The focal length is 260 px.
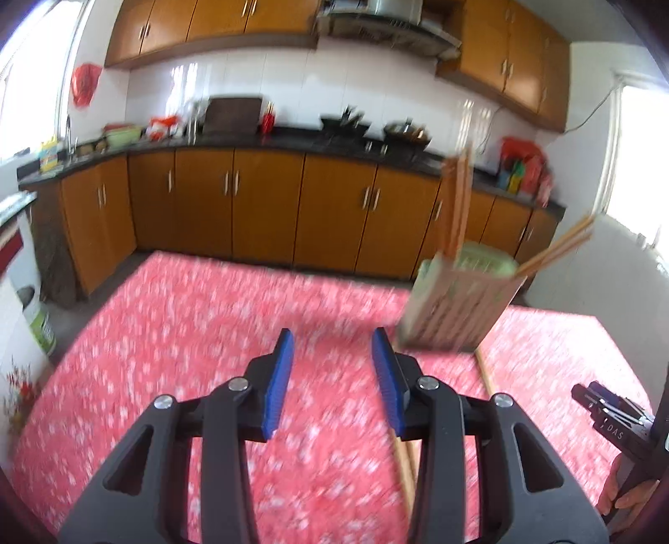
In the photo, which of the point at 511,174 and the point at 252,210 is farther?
the point at 511,174

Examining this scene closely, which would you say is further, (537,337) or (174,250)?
(174,250)

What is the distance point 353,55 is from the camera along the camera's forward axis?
1.283 meters

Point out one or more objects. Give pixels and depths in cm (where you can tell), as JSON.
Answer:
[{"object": "red floral tablecloth", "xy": [167, 334], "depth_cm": 26.6}, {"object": "bin", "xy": [25, 302]}, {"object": "green slatted utensil holder", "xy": [460, 305], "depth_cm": 27.8}, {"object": "dark counter", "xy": [292, 142], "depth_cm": 126.3}]

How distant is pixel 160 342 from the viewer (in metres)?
0.254

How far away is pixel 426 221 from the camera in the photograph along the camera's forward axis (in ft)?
4.529

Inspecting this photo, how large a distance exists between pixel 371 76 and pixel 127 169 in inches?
67.02

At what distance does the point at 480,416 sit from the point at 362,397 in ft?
0.688

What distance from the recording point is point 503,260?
0.959 feet

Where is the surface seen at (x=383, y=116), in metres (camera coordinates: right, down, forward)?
(0.345, -1.084, 1.527)

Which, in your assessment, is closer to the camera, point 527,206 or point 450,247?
point 450,247

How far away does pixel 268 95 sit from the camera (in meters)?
1.416

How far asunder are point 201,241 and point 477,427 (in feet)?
5.235

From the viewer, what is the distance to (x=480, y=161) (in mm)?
1679

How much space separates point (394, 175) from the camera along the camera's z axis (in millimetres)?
1240

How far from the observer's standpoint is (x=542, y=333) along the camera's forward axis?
39.3 centimetres

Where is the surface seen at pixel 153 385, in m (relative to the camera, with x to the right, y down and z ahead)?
(-0.192, 0.119, 0.205)

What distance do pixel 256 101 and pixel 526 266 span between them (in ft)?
5.883
